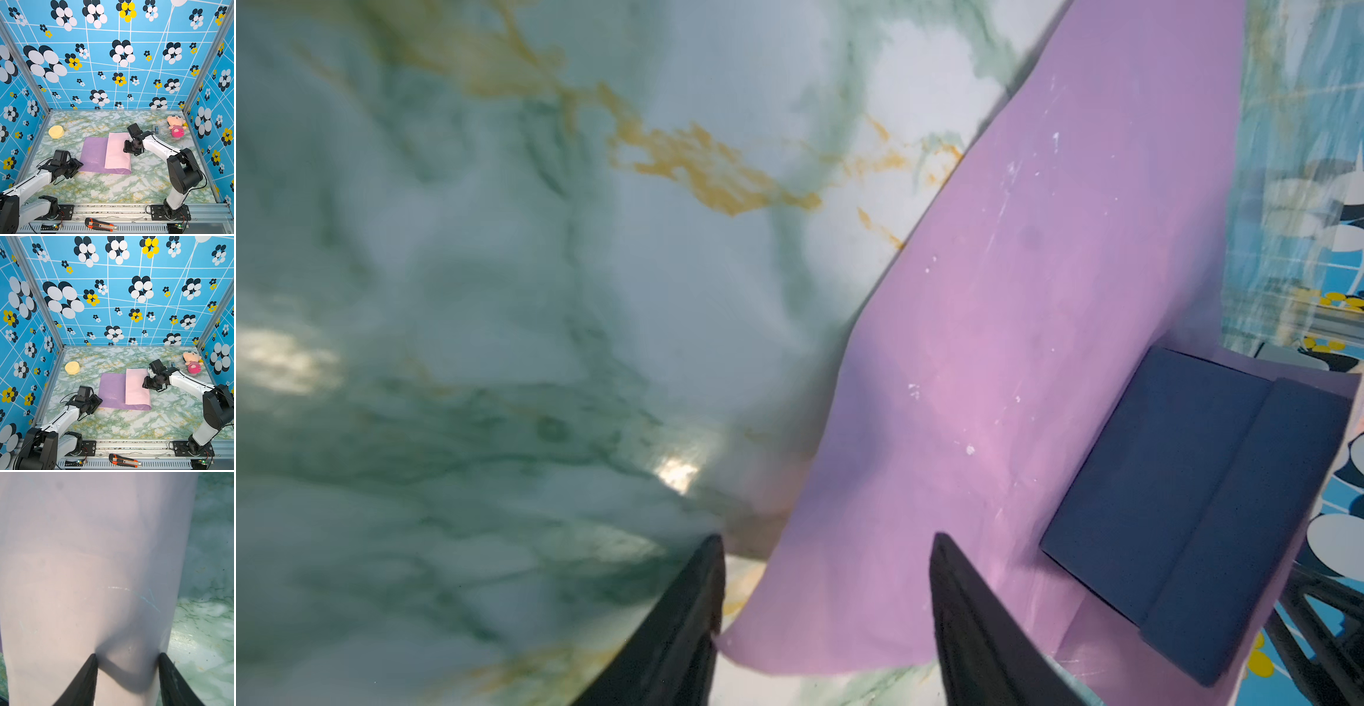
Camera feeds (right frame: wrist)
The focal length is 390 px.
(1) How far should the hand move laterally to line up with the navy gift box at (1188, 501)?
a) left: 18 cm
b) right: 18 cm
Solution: b)
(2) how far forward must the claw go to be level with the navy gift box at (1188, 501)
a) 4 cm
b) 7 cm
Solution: b)
